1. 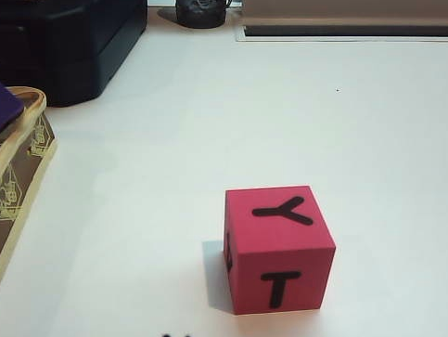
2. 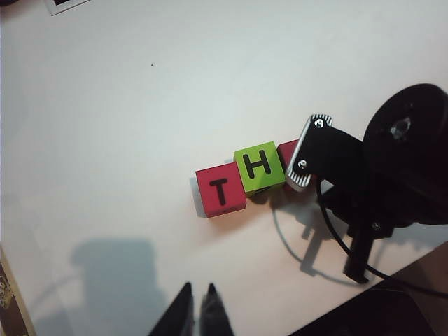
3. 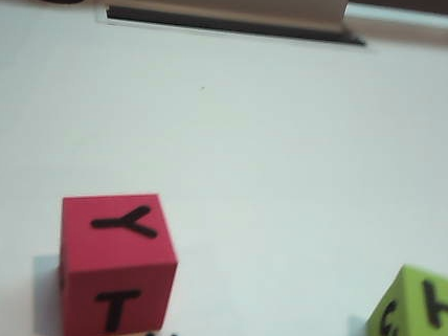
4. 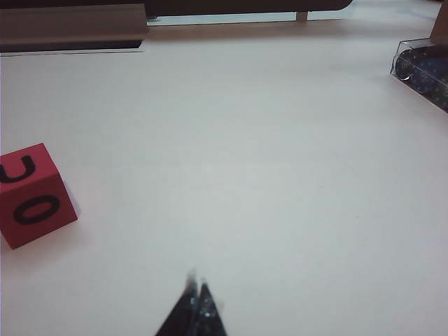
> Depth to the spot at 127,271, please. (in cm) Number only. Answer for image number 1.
25.7
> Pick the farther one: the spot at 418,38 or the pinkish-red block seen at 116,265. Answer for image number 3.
spot at 418,38
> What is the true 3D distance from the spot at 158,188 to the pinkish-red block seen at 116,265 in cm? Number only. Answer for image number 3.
13.4
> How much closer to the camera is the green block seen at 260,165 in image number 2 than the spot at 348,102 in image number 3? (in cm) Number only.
16.3
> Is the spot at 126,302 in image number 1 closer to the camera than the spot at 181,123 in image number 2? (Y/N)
Y
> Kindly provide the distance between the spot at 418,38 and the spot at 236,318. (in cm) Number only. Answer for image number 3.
68.8
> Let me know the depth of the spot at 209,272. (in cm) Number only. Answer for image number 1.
25.8
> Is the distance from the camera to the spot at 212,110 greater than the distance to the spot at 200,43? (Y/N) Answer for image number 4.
N
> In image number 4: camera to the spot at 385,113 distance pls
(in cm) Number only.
38.4
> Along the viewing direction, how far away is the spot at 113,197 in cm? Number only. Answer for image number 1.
31.4
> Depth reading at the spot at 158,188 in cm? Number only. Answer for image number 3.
34.3
